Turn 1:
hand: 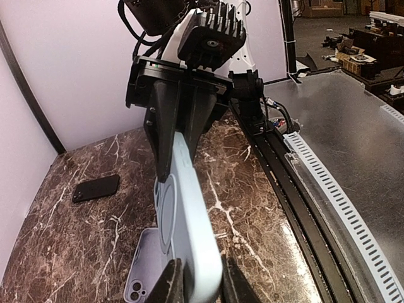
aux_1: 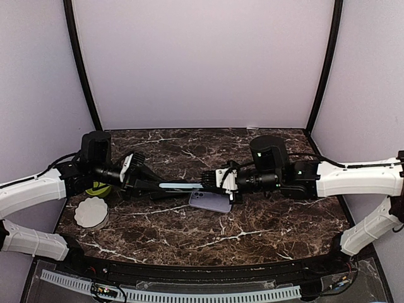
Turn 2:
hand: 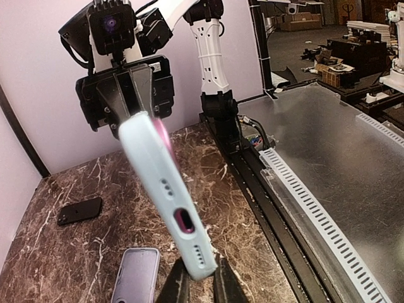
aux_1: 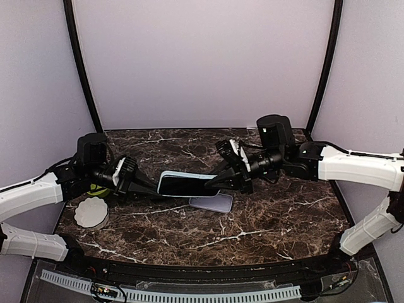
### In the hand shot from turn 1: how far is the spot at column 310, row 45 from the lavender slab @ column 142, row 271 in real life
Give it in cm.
445.2 centimeters

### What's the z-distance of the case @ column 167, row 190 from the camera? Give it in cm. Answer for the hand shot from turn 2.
6.8 centimeters

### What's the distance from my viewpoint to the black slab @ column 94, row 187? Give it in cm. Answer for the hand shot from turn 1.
53.6 centimeters

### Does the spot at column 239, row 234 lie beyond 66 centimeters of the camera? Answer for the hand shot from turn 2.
no

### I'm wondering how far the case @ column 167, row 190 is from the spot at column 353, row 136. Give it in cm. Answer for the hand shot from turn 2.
61.3 centimeters

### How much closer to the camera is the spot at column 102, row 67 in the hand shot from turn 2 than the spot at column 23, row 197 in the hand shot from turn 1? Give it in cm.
36.1 centimeters

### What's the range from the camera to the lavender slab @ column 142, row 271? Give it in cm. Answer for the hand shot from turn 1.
32.6 centimeters

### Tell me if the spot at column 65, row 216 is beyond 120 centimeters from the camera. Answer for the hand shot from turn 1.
no

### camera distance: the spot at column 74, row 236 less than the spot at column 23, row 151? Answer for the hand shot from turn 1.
yes

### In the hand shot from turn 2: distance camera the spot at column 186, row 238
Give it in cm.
7.3 centimeters

